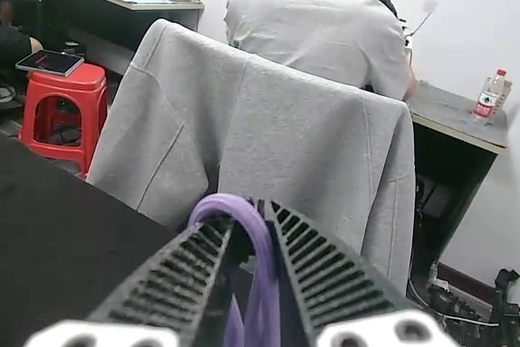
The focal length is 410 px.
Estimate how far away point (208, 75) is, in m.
0.659
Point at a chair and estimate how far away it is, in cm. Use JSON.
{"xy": [245, 140], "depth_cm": 66.5}
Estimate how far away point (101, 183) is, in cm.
74.5
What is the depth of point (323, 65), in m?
0.832
